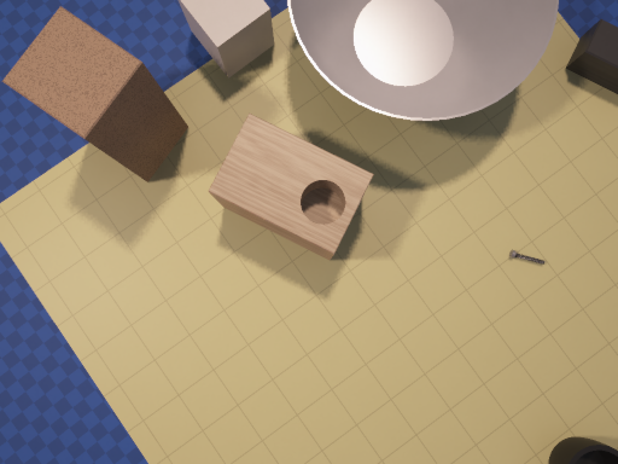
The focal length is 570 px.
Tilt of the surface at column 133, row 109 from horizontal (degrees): 90°
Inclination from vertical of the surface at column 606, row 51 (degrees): 90°
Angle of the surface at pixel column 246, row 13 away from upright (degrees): 90°
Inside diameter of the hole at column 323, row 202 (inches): 1.0 inches
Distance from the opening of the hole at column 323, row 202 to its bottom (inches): 1.0 inches
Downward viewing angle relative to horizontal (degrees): 84°
